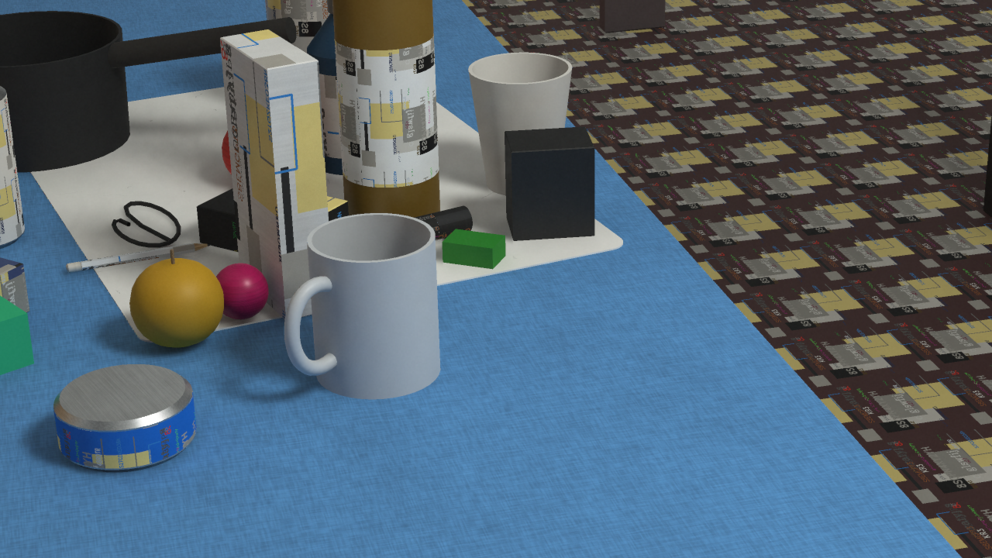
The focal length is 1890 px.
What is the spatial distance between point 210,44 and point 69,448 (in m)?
0.55

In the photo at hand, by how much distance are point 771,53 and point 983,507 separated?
2.14 m

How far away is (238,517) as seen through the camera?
3.604 ft

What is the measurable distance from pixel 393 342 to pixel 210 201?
12.28 inches

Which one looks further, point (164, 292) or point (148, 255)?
point (148, 255)

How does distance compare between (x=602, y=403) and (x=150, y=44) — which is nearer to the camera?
(x=602, y=403)

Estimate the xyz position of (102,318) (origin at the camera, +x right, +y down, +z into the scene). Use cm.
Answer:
(-28.1, 2.8, 135.2)

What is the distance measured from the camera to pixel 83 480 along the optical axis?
3.747 ft

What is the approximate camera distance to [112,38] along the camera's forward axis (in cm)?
170.8

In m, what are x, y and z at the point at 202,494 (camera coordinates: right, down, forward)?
(-0.174, 0.128, 1.123)

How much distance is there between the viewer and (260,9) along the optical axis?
81.78 inches

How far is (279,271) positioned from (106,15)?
839 mm

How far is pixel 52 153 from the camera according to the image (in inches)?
63.93

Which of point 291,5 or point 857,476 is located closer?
point 857,476

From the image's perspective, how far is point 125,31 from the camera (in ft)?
6.60

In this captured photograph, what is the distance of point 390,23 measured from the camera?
140.9cm

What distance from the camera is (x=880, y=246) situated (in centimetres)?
351.9
